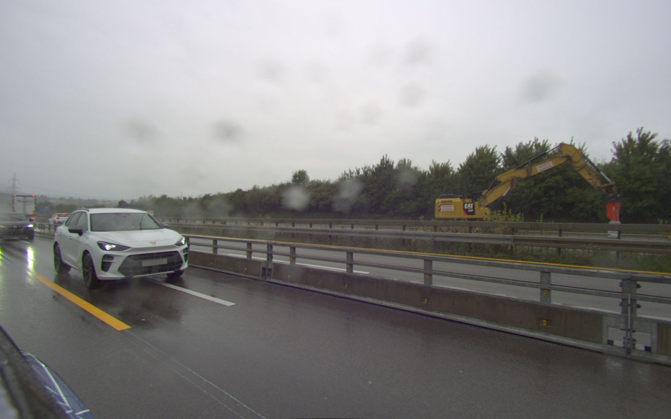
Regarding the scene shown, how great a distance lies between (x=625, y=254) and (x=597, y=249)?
4.80 feet

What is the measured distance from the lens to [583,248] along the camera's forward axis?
976cm

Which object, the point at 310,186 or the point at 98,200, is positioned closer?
the point at 98,200

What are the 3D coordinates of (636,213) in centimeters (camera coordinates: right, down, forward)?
(2472, 43, 2814)

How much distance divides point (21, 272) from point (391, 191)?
37997 mm

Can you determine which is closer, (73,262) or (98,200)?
(73,262)

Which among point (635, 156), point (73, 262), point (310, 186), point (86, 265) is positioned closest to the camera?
point (86, 265)

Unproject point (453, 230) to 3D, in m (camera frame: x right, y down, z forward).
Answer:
(4.72, 0.85, 13.35)

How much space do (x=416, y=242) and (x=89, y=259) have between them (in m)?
10.7

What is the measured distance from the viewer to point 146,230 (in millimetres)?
7930

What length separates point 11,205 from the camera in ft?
165

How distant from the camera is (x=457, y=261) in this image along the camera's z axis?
10342 millimetres

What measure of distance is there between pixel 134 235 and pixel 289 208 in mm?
48669

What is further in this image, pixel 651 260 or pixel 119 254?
pixel 651 260

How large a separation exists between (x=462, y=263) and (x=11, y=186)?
203ft

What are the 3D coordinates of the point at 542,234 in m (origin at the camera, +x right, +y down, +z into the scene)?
(6.63, 0.80, 10.92)

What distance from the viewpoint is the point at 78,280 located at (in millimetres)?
7065

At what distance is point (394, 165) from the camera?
148 ft

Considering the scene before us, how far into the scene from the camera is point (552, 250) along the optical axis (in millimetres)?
10913

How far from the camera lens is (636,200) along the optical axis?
28.0 m

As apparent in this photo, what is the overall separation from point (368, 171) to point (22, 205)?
49.0m

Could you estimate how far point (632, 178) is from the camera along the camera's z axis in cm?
2826

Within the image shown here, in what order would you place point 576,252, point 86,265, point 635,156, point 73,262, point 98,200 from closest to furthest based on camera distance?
1. point 86,265
2. point 73,262
3. point 576,252
4. point 635,156
5. point 98,200
